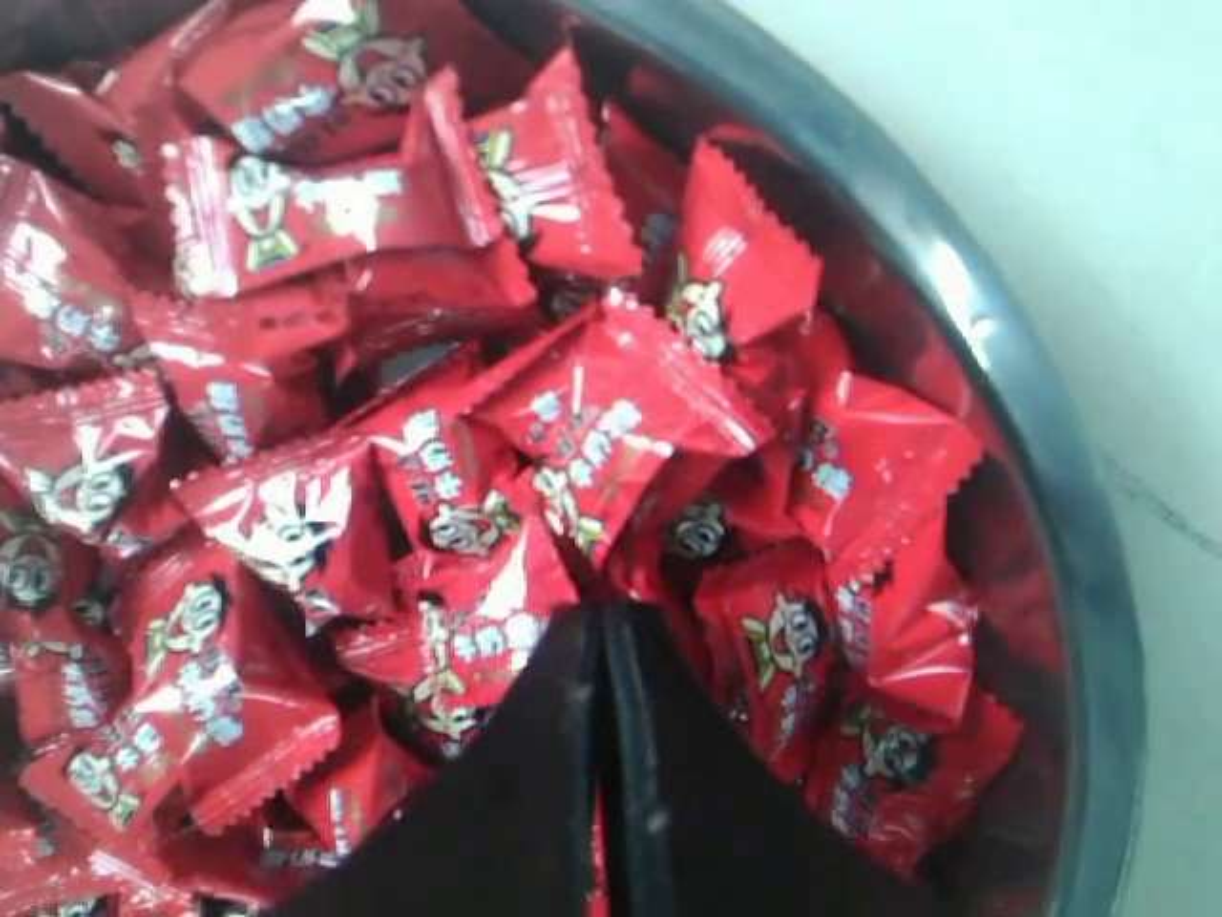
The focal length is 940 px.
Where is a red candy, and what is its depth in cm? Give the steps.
Position in the image: (294, 511)
Edge pixels: (268, 454), (310, 621)
Size in the image = sqrt((310 - 268)**2 + (621 - 454)**2) = 172 px
True size ~ 2.6 cm
Depth = focal length * true size / size in the image = 940 * 2.6 / 172 = 14.2 cm
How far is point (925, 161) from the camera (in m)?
0.14
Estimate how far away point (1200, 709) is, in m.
0.15
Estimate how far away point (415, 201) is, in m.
0.11
